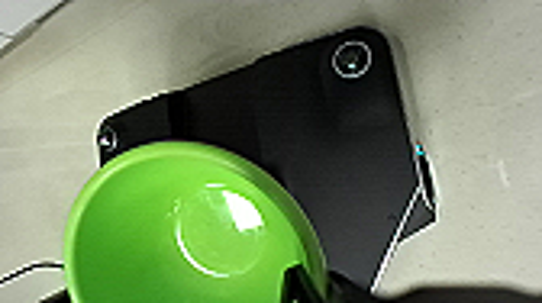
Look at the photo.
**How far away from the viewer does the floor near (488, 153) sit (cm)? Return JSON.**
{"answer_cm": 60.2}

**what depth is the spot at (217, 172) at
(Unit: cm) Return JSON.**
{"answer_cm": 16.4}

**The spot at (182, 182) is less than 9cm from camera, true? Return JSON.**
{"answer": false}

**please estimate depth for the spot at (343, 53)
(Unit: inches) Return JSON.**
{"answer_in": 16.6}

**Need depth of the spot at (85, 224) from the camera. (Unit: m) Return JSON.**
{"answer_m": 0.152}

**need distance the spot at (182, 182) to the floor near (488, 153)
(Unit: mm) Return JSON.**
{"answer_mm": 664}

